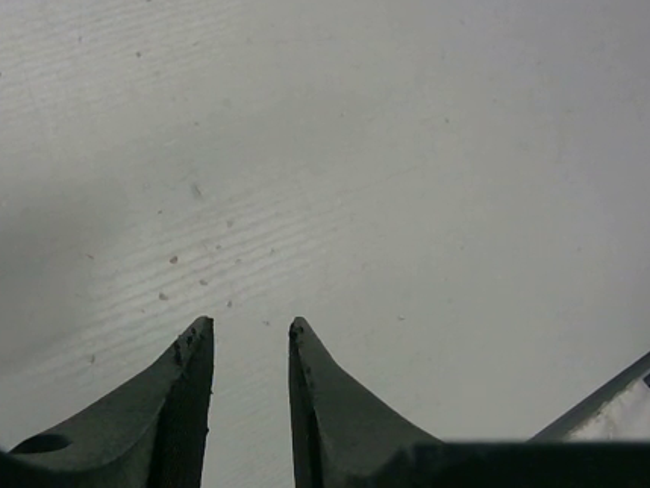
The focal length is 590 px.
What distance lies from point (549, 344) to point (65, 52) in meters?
0.304

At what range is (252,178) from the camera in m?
0.249

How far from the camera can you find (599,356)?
389 mm

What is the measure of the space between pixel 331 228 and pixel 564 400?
8.15 inches

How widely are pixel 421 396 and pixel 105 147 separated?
0.201 m

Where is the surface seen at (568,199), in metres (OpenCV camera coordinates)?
(0.142, -0.026, 0.357)

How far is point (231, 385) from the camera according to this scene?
0.830 ft

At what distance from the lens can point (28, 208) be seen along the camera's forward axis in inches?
8.02

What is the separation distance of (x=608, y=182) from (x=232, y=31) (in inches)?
10.04

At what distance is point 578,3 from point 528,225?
0.127 m

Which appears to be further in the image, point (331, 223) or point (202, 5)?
point (331, 223)

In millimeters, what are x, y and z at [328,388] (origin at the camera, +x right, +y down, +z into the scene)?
(0, 25, 101)

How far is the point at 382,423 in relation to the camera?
0.283 ft

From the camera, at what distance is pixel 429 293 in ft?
1.009

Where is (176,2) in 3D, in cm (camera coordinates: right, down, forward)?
(-5.7, -9.3, 22.5)

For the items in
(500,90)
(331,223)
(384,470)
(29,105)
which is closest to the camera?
(384,470)

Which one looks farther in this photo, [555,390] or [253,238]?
[555,390]

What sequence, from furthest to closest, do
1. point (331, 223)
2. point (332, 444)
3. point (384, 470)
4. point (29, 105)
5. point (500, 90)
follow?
point (500, 90)
point (331, 223)
point (29, 105)
point (332, 444)
point (384, 470)

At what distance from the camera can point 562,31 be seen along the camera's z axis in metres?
0.340

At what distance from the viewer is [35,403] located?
211 millimetres

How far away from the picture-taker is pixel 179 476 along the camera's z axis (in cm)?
9.7

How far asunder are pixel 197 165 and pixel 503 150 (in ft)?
0.565

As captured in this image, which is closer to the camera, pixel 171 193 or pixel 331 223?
pixel 171 193
